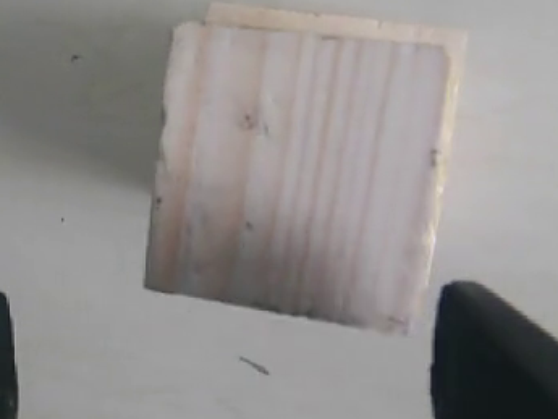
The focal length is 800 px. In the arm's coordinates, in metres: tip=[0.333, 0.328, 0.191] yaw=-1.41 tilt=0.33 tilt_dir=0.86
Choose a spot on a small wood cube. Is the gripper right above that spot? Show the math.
Small wood cube: pixel (304, 146)
Where the gripper would land: (246, 307)
Offset right in the image ≈ 0.010 m
Offset up in the image ≈ 0.028 m
Image right, in the arm's axes = (cos(yaw), sin(yaw)) = (cos(-1.41), sin(-1.41)) = (0.160, -0.987)
Image up, in the arm's axes = (-sin(yaw), cos(yaw)) = (0.987, 0.160)
Move = offset right * image right + offset up * image up = 0.010 * (0.160, -0.987) + 0.028 * (0.987, 0.160) = (0.029, -0.005) m
Target = tip + move = (0.333, 0.328) + (0.029, -0.005) = (0.362, 0.323) m
Length of the move = sqrt(0.029^2 + (-0.005)^2) = 0.029 m
Lined up (within 0.02 m)? 0.029 >= 0.02, so no
